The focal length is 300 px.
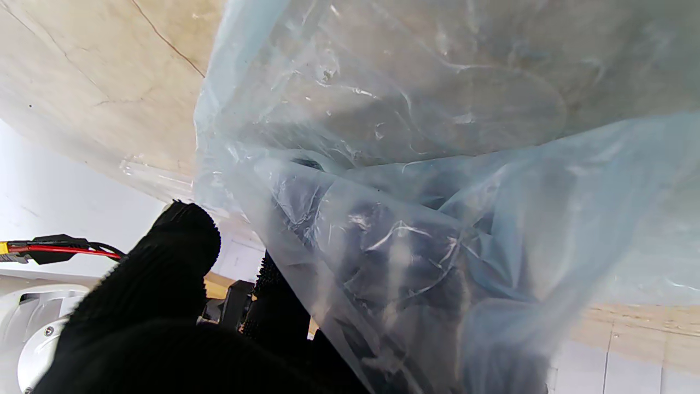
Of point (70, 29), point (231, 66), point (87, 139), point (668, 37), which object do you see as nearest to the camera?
point (668, 37)

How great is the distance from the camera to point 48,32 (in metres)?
0.14

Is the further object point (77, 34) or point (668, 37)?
point (77, 34)

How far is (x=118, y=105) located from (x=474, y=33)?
231 millimetres

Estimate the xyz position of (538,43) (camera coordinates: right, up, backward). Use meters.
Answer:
(0.039, 0.032, -0.059)

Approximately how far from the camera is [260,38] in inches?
3.38

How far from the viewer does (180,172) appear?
333 mm

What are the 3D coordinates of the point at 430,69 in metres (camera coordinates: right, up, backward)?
(0.022, 0.035, -0.075)

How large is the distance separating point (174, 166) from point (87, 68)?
0.16 metres

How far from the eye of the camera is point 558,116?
7.4 cm

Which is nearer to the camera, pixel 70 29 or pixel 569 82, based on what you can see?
pixel 569 82

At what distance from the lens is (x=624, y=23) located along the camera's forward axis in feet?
0.16

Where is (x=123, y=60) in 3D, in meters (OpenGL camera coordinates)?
(-0.102, 0.069, -0.139)

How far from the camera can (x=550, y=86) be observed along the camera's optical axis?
6.6 centimetres

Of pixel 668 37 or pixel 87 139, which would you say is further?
pixel 87 139

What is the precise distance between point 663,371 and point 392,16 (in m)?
0.50

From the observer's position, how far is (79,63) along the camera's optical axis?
161mm

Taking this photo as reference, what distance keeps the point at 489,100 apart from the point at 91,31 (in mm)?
158

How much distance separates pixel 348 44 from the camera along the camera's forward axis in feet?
0.26

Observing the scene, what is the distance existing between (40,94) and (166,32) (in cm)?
25.1

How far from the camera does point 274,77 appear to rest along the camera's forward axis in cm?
9.7

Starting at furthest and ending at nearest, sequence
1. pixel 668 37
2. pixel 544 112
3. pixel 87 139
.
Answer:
pixel 87 139
pixel 544 112
pixel 668 37
